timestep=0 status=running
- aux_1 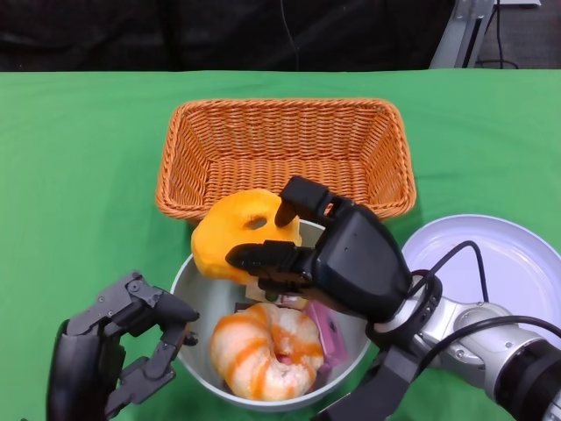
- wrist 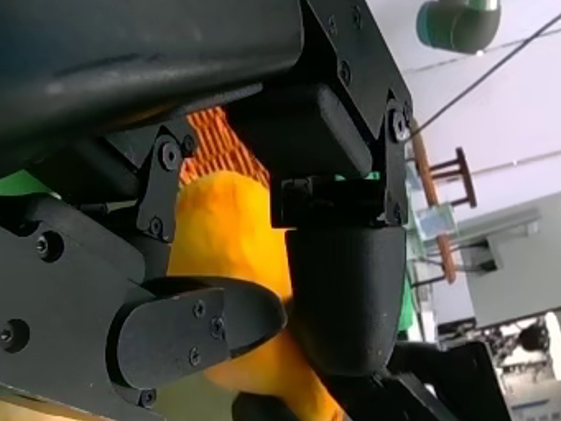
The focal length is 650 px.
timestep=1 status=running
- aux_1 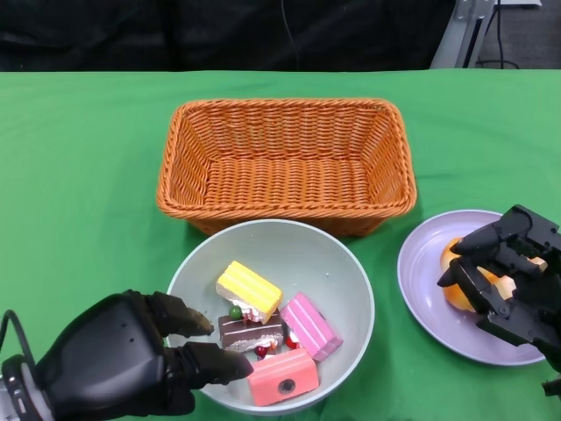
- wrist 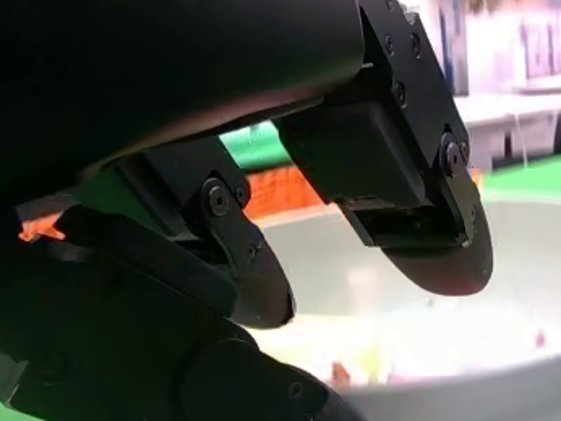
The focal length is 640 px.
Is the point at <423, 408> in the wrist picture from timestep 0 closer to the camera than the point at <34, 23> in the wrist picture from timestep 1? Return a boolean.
false
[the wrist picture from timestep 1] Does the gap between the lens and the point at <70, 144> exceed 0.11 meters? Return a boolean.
false
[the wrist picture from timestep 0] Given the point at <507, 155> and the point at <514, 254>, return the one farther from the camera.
the point at <507, 155>
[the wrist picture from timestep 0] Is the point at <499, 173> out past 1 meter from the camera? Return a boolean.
true
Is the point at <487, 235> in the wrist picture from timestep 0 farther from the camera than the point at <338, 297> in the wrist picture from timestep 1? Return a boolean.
true
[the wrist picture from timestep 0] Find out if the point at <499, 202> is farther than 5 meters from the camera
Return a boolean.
false
